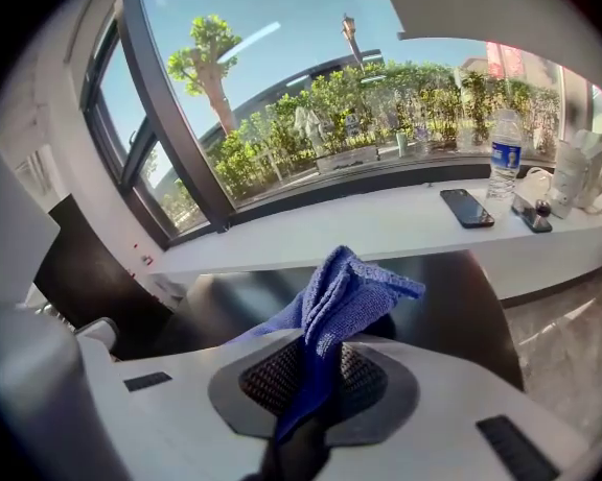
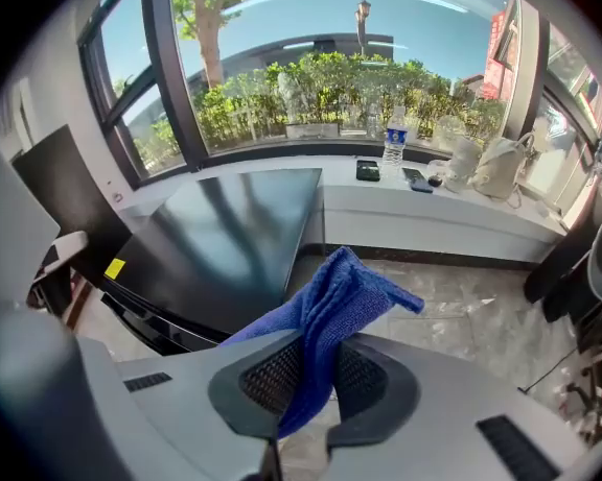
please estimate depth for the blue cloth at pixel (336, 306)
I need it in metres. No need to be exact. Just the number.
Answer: 0.09
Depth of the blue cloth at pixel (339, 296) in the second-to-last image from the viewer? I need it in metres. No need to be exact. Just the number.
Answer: 0.09
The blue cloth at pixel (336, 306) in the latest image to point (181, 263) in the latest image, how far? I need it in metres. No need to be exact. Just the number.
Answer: 0.23
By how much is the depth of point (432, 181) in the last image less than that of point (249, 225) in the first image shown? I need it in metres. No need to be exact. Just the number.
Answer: 0.25
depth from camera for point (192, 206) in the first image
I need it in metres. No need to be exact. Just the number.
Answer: 0.89
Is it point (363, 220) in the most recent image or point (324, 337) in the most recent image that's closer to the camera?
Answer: point (324, 337) in the most recent image
